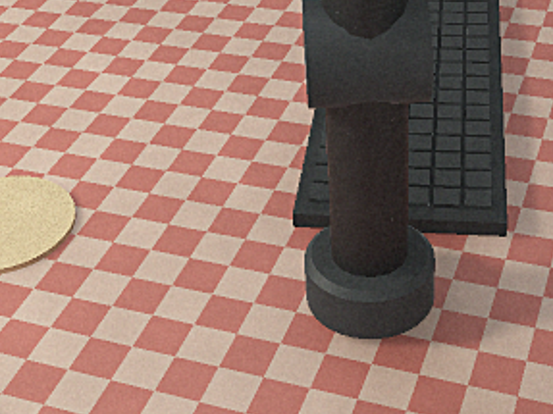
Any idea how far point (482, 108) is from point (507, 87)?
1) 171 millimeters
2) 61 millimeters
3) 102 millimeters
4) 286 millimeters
2
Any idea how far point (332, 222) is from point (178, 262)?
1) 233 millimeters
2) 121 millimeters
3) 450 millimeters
2
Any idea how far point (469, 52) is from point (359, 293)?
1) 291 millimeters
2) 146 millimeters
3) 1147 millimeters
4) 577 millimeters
1
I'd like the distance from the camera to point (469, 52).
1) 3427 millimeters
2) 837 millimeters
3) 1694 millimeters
2
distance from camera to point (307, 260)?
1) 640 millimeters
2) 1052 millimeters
1
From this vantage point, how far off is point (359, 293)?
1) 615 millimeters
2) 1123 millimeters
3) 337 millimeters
1
